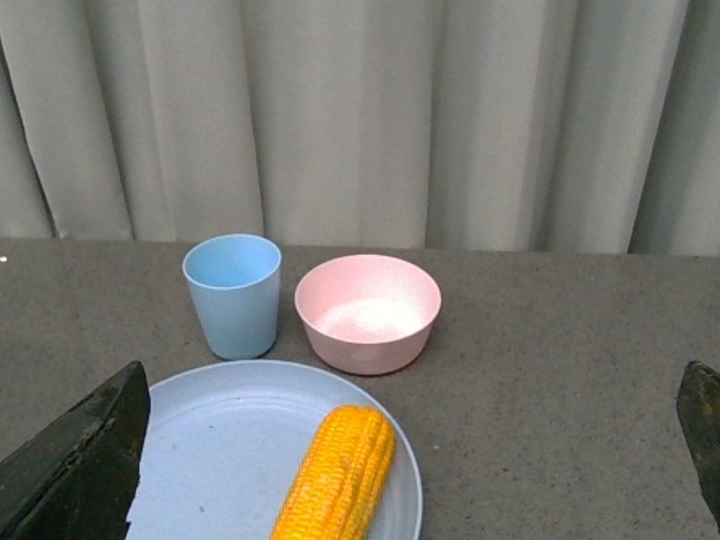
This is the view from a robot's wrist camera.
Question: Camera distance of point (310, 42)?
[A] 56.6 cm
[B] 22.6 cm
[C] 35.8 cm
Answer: [A] 56.6 cm

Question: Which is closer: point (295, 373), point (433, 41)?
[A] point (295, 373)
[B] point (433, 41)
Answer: [A] point (295, 373)

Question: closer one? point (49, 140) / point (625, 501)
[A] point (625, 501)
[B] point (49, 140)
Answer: [A] point (625, 501)

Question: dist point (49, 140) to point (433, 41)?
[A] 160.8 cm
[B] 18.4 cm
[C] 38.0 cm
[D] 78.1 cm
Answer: [C] 38.0 cm

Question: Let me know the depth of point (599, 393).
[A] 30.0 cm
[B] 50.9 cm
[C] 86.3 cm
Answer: [B] 50.9 cm

